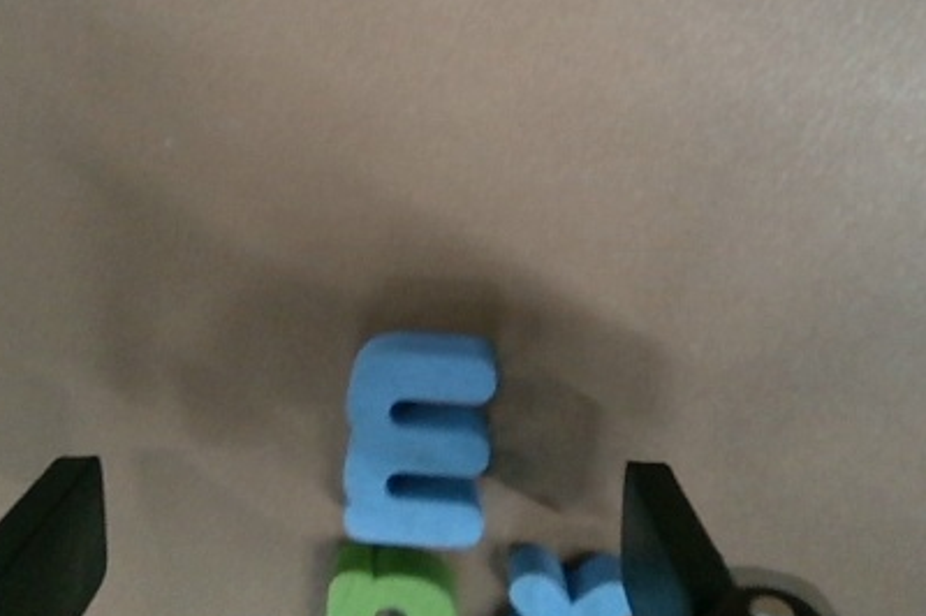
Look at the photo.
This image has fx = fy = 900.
Operator: Distance, please: fingertips to the green letter.
Robot: My estimate: 1.4 centimetres.
